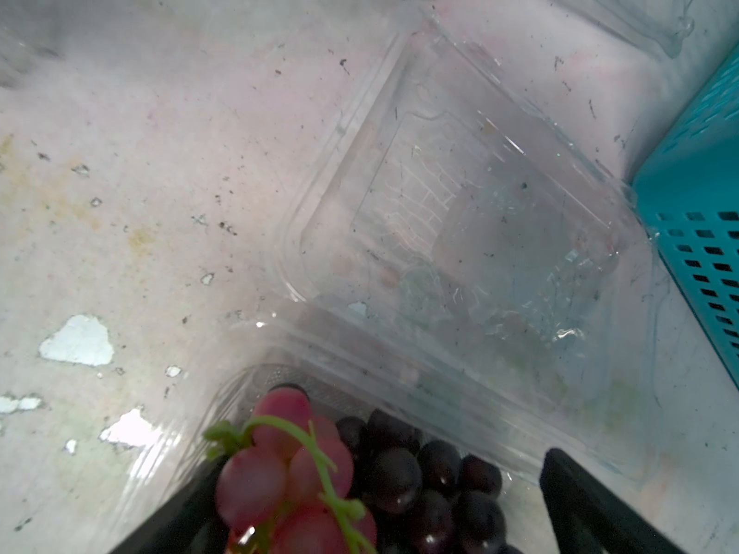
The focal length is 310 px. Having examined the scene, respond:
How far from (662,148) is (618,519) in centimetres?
19.5

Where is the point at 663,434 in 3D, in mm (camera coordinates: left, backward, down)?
(-192, -194, 96)

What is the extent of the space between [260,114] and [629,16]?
8.36 inches

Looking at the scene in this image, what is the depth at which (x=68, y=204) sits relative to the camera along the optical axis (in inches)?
4.48

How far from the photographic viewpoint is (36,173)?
0.366 feet

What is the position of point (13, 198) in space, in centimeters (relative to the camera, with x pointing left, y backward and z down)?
(12.0, -11.0, -2.5)

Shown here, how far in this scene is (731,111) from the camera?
141 mm

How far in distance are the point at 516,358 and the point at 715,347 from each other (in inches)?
6.36

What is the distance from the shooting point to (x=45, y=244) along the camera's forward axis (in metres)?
0.112

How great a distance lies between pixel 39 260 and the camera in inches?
4.41

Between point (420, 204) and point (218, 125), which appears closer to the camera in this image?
point (218, 125)

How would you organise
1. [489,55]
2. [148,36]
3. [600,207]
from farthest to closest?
[600,207], [489,55], [148,36]

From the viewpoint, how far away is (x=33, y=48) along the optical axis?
0.363ft

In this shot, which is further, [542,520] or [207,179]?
[542,520]

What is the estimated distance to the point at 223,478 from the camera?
0.078 metres

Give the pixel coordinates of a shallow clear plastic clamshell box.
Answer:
(269, 377)

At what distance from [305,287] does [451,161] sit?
89mm

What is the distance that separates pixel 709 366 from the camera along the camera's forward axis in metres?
0.203
